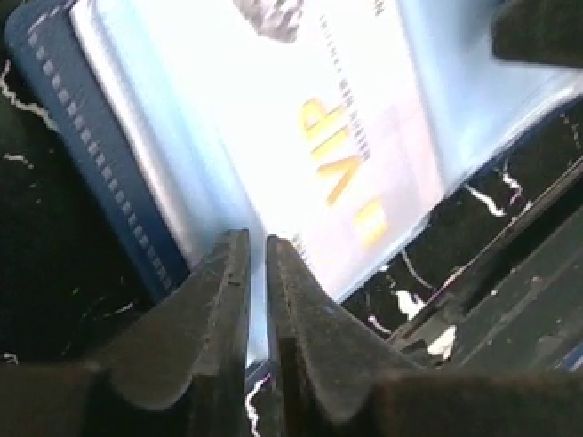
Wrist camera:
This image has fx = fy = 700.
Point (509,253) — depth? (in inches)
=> about 9.7 inches
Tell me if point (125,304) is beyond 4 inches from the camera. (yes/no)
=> yes
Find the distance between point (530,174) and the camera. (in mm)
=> about 230 millimeters
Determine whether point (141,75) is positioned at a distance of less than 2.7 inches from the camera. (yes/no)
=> no
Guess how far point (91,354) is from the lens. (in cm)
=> about 8.3 centimeters
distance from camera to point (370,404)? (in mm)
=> about 42 millimeters
